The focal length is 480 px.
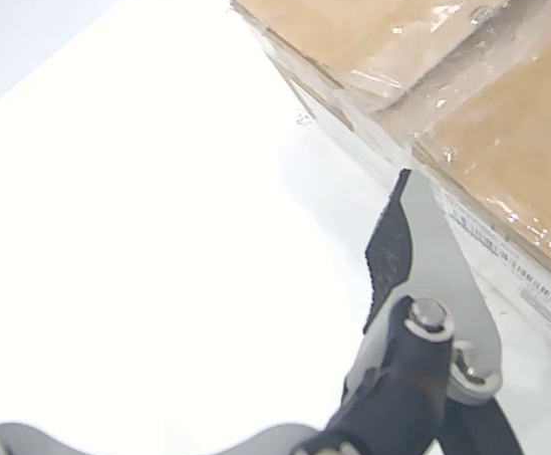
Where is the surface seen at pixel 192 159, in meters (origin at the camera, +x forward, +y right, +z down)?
(0.442, -0.075, -0.062)

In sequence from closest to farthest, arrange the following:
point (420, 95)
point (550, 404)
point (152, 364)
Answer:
1. point (420, 95)
2. point (550, 404)
3. point (152, 364)

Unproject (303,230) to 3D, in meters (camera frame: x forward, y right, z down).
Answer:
(0.390, 0.021, 0.002)

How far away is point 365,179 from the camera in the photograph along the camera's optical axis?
0.384 m

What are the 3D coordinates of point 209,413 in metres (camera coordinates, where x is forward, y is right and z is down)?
(0.377, -0.050, 0.138)

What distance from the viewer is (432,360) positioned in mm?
87

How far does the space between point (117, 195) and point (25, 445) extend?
0.420 m

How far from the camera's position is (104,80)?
0.510 meters

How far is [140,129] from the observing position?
1.557ft

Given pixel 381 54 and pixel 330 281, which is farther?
pixel 330 281

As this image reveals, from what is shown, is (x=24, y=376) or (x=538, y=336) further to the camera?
(x=24, y=376)

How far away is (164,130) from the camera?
463 mm

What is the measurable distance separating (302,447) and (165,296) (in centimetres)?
36.1

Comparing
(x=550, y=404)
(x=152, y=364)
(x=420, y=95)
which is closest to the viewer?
(x=420, y=95)

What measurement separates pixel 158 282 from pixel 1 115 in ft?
1.118

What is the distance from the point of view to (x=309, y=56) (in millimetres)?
228

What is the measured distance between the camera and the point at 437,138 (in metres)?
0.199

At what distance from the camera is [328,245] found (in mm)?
380

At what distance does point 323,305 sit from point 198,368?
0.357 feet

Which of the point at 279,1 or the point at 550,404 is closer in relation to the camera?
the point at 279,1

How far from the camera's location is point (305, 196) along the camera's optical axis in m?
0.397

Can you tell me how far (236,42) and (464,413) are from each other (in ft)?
1.418

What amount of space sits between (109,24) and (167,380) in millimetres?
406
